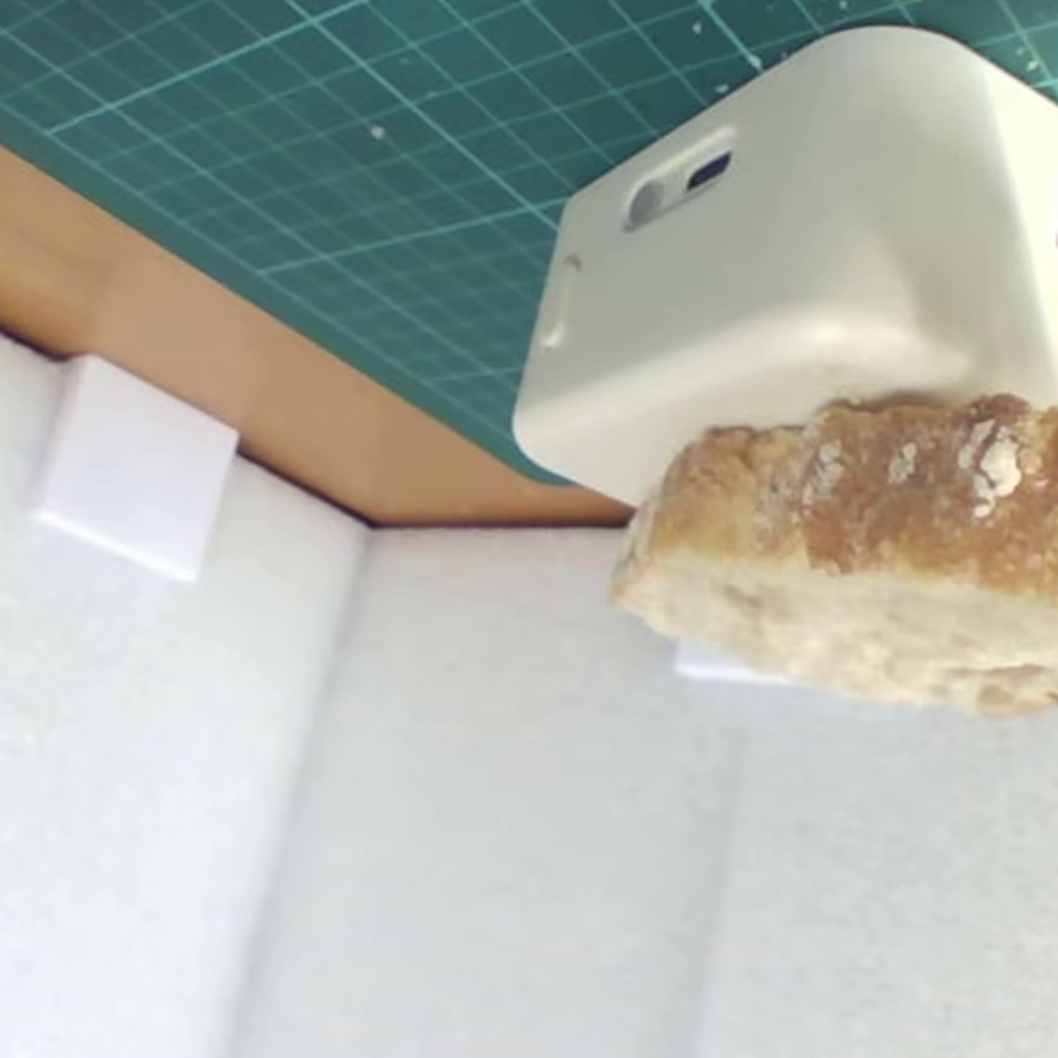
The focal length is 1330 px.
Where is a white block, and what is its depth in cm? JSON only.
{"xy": [141, 451], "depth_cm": 54.4}
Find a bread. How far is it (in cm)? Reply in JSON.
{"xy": [991, 555], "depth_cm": 20.5}
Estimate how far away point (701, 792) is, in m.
0.473
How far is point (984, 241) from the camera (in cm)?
23.3
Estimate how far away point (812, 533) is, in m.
0.232
